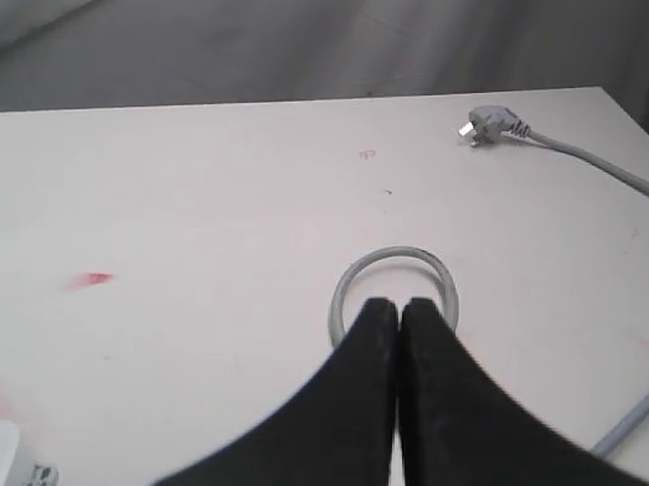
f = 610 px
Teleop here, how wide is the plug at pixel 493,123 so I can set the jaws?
1.4 inches
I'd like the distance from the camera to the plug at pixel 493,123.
22.7 inches
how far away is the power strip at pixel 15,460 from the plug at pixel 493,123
17.5 inches
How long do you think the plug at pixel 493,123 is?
2.3 inches
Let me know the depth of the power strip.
10.7 inches
